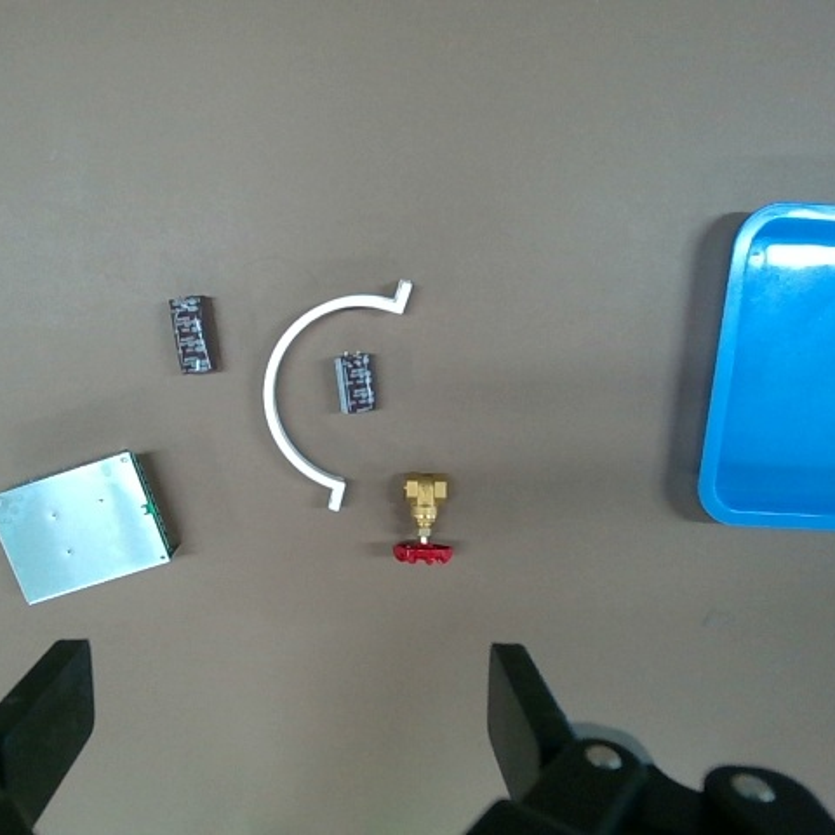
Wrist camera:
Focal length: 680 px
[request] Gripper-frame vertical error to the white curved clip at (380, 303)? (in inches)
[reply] Up by 4.9 inches
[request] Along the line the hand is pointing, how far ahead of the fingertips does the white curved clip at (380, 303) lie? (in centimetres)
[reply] Approx. 38.6 centimetres
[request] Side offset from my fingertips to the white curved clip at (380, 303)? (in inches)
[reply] Right by 1.9 inches
